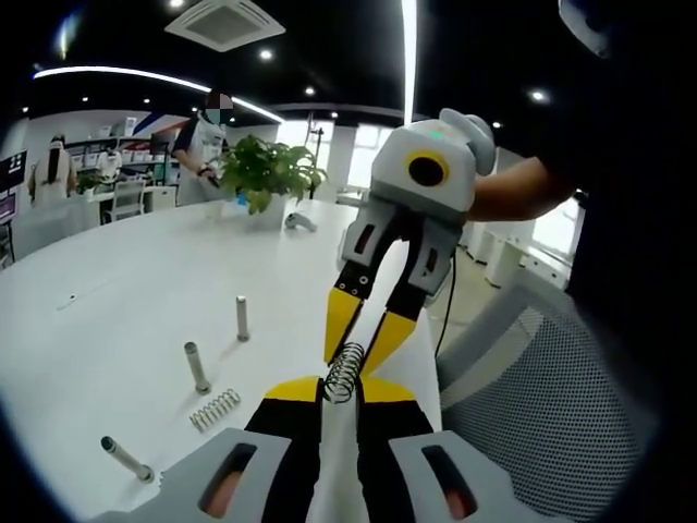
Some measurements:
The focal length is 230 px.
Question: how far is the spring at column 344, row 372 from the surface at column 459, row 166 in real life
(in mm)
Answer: 139 mm

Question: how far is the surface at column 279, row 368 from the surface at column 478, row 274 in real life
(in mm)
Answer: 4213 mm

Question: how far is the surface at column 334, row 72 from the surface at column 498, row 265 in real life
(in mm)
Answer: 4213 mm

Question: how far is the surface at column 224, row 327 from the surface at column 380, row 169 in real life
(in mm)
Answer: 260 mm

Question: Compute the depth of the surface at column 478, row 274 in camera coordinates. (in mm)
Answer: 3656 mm

